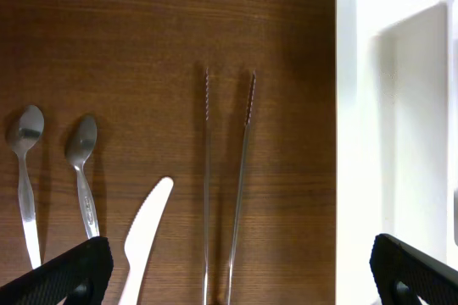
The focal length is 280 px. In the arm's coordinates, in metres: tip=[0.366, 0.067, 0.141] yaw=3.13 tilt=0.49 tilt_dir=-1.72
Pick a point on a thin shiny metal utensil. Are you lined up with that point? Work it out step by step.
Thin shiny metal utensil: pixel (25, 132)
Where the gripper would land: (229, 196)
Gap right in the picture ≈ -0.173 m
Gap up in the picture ≈ 0.053 m
Picture right, in the arm's axes = (cos(yaw), sin(yaw)) = (cos(3.13), sin(3.13)) = (-1.000, 0.012)
Picture up, in the arm's axes = (-sin(yaw), cos(yaw)) = (-0.012, -1.000)
Move = gap right · picture right + gap up · picture up = -0.173 · (-1.000, 0.012) + 0.053 · (-0.012, -1.000) = (0.172, -0.055) m
New position = tip + move = (0.366, 0.067) + (0.172, -0.055) = (0.538, 0.012) m
Distance to move = √(0.172² + (-0.055)²) = 0.181 m
Lined up (within 0.02 m)? 0.181 ≥ 0.02, so no
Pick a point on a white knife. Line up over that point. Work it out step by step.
White knife: pixel (137, 246)
Where the gripper would land: (229, 196)
Gap right in the picture ≈ -0.079 m
Gap up in the picture ≈ -0.043 m
Picture right, in the arm's axes = (cos(yaw), sin(yaw)) = (cos(3.13), sin(3.13)) = (-1.000, 0.012)
Picture up, in the arm's axes = (-sin(yaw), cos(yaw)) = (-0.012, -1.000)
Move = gap right · picture right + gap up · picture up = -0.079 · (-1.000, 0.012) + (-0.043) · (-0.012, -1.000) = (0.080, 0.042) m
New position = tip + move = (0.366, 0.067) + (0.080, 0.042) = (0.446, 0.109) m
Distance to move = √(0.080² + 0.042²) = 0.090 m
Lined up to begin with (within 0.02 m)? 0.090 ≥ 0.02, so no
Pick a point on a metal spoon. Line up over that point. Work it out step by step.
Metal spoon: pixel (81, 144)
Where the gripper would land: (229, 196)
Gap right in the picture ≈ -0.127 m
Gap up in the picture ≈ 0.044 m
Picture right, in the arm's axes = (cos(yaw), sin(yaw)) = (cos(3.13), sin(3.13)) = (-1.000, 0.012)
Picture up, in the arm's axes = (-sin(yaw), cos(yaw)) = (-0.012, -1.000)
Move = gap right · picture right + gap up · picture up = -0.127 · (-1.000, 0.012) + 0.044 · (-0.012, -1.000) = (0.126, -0.046) m
New position = tip + move = (0.366, 0.067) + (0.126, -0.046) = (0.492, 0.021) m
Distance to move = √(0.126² + (-0.046)²) = 0.134 m
Lined up to begin with (within 0.02 m)? 0.134 ≥ 0.02, so no
